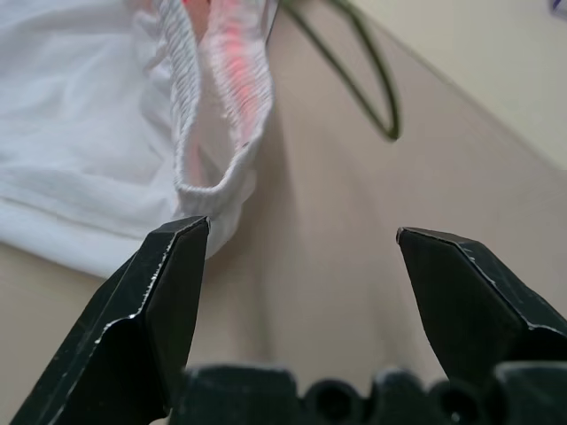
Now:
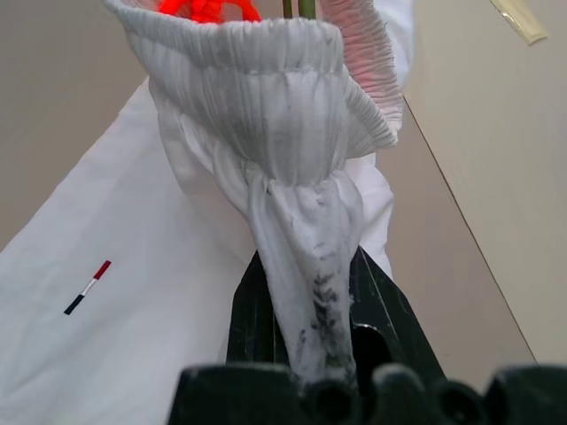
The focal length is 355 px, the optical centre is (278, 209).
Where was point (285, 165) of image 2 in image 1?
moved
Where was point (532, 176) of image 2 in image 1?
[506, 30]
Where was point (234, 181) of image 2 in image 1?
moved
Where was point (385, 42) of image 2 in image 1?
moved
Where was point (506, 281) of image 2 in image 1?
[523, 128]
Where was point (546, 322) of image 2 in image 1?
out of view
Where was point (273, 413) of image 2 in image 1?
on the gripper
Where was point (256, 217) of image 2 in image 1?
moved
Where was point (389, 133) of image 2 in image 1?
moved
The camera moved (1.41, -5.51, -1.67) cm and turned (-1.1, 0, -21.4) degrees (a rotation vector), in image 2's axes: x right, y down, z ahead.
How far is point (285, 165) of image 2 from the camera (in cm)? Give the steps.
Same point in image 1: it moved, so can't triangulate
Depth by eye ~ 6.4 cm
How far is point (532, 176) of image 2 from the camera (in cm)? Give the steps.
Same point in image 1: (506, 30)
Lens distortion: small
With the camera's turn undone = (506, 30) rotated by (1.1, 0, 21.4) degrees = (559, 118)
Shift in y = 118 - 176 = -58 px
Pixels from centre = 118 - 209 = -91 px
Depth = (focal length * move down - pixels from centre * move ahead) / shift = (355 * (-5.51) - (-91) * (-1.67)) / (-58) = (-1956.05 - 151.97) / (-58) = -2108.02 / (-58) = 36.3 cm
